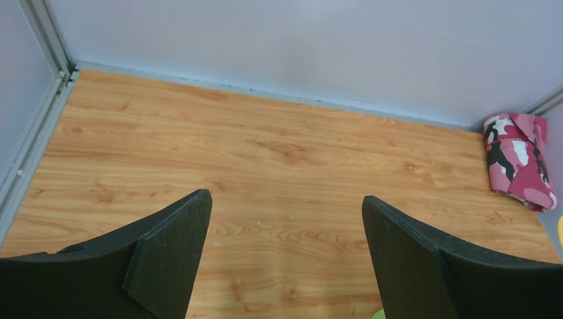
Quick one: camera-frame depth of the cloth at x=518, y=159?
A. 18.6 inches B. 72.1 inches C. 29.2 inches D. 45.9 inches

C

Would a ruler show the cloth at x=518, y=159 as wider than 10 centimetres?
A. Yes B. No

A

